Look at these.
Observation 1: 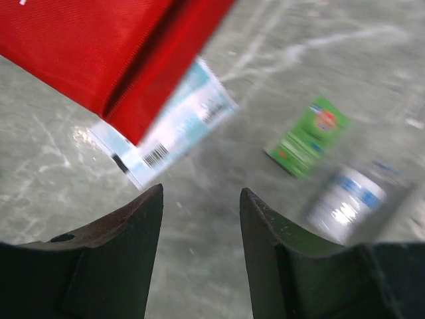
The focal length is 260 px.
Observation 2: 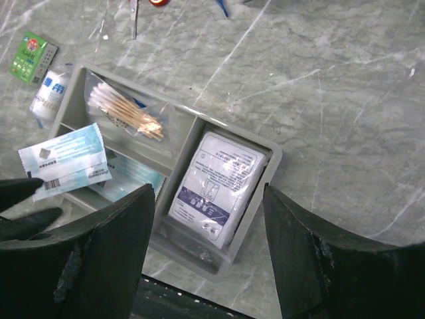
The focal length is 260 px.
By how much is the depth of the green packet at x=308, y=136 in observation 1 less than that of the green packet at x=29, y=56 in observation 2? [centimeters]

11.7

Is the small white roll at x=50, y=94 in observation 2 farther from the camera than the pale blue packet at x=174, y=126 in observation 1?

Yes.

